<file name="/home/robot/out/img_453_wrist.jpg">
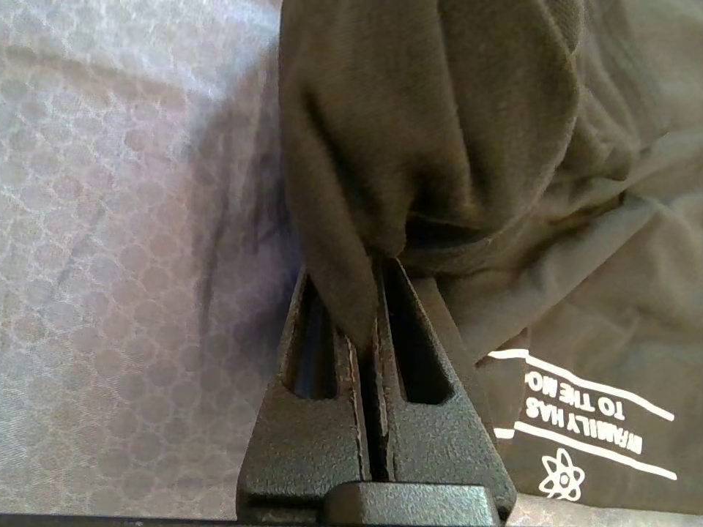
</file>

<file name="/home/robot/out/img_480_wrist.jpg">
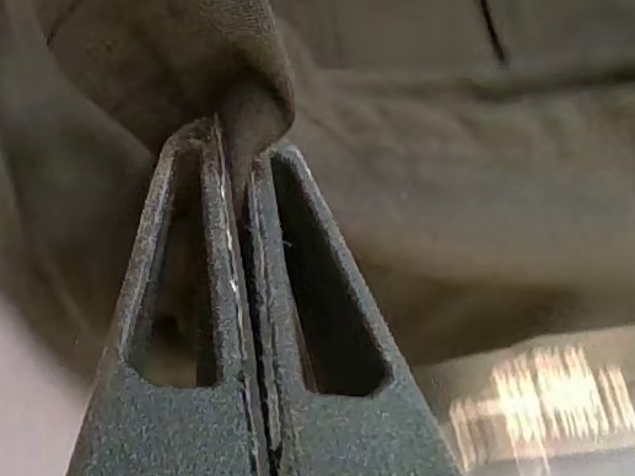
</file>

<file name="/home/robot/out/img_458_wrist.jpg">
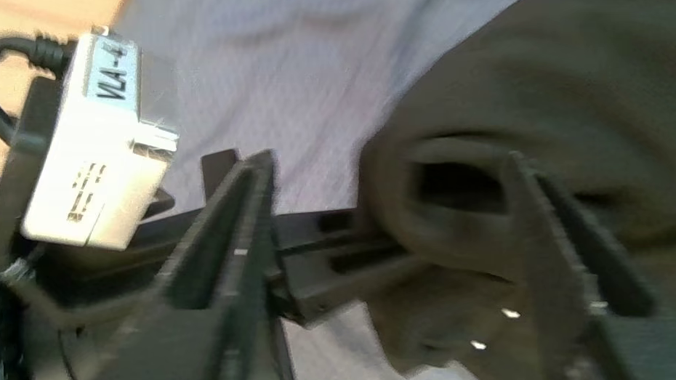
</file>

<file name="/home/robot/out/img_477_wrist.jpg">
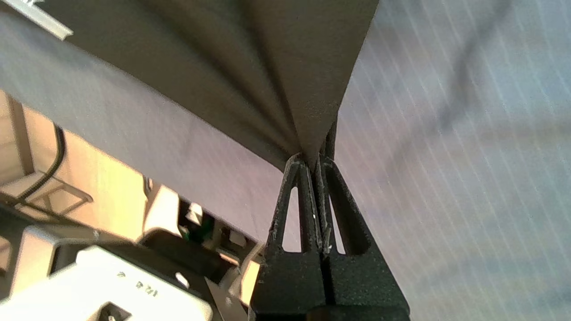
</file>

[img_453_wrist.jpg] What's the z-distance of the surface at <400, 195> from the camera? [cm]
Roughly 10.9 cm from the viewpoint.
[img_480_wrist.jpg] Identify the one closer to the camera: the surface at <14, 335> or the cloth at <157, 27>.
The cloth at <157, 27> is closest.
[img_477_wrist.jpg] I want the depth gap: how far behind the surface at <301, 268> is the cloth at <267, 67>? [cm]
Depth difference is 5.7 cm.
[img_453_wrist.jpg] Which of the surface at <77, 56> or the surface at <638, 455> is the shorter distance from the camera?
Pretty sure it's the surface at <77, 56>.
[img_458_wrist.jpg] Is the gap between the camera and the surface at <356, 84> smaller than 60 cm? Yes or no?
yes
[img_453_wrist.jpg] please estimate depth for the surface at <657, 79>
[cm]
Estimated at 24.5 cm.
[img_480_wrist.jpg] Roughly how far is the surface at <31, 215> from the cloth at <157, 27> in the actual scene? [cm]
About 15.4 cm, straight-line.
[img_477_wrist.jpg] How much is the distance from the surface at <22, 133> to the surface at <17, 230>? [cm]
Close to 115.9 cm.
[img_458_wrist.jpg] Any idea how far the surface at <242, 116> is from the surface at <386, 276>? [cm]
Somewhere around 18.5 cm.
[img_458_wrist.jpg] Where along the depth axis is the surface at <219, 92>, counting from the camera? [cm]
Close to 33.3 cm.
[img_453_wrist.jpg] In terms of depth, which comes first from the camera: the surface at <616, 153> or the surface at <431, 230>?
The closer one is the surface at <431, 230>.
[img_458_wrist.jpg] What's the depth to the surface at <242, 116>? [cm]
Around 32.1 cm.
